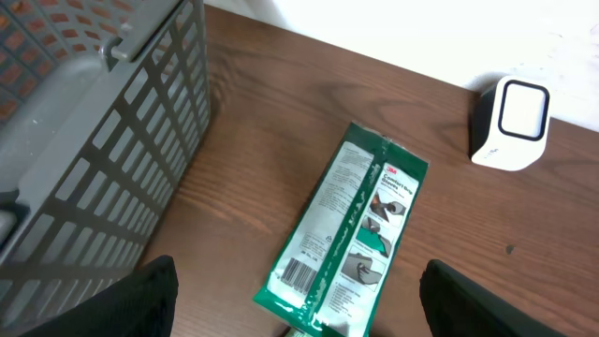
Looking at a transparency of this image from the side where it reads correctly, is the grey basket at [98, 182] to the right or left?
Left

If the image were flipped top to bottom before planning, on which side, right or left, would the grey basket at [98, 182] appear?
Left

